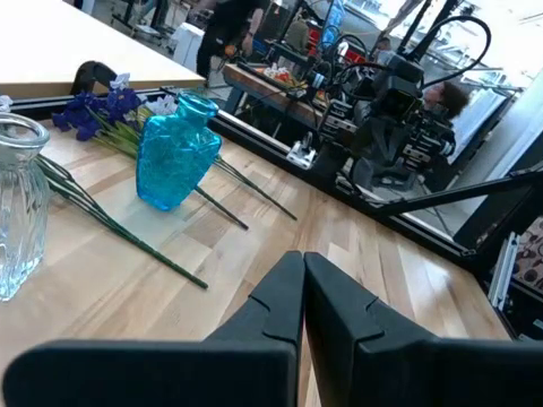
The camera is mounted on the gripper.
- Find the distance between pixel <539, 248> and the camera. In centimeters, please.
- Estimated at 294.6cm.
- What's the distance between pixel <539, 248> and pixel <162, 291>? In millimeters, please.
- About 3492mm, straight-line.
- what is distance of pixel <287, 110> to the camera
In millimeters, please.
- 1748mm, roughly.
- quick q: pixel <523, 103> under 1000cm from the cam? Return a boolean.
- True
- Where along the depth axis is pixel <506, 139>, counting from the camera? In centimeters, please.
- Around 432.6cm.
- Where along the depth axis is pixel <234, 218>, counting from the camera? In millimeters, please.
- Somewhere near 478mm.
